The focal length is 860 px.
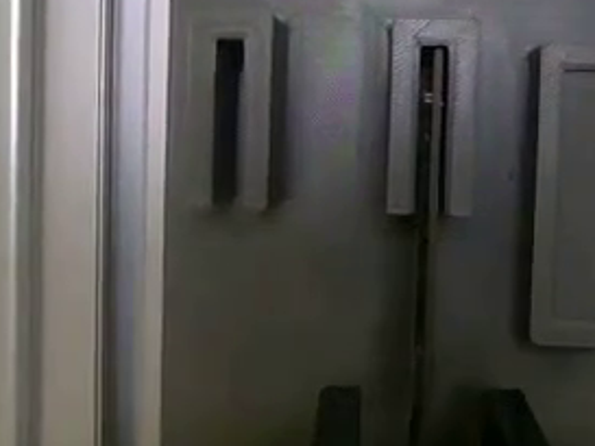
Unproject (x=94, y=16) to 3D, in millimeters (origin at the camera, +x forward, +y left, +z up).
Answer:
(181, 43, 44)

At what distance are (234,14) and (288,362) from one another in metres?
0.072

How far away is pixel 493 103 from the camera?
169mm

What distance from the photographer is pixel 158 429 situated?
19.0cm

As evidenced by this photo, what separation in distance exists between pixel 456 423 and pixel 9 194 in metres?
0.105

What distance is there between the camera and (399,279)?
17.5 centimetres

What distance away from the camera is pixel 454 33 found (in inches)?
5.76

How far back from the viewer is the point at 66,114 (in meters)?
0.184

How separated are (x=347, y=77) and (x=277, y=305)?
0.159ft

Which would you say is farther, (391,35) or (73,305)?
(73,305)

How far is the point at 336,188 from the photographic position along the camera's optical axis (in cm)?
17.4

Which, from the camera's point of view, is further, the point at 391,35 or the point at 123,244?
the point at 123,244

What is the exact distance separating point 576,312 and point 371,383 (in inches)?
1.71

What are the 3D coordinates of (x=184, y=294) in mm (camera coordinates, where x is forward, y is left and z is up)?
(179, 23, -14)

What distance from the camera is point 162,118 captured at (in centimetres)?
18.2

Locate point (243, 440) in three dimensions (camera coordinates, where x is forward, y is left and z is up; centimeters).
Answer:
(18.1, 1.1, -4.4)

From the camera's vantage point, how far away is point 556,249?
163 millimetres

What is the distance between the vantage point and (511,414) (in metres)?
0.141

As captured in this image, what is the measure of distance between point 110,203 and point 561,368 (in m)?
0.100

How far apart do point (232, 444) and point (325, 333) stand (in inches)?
1.18
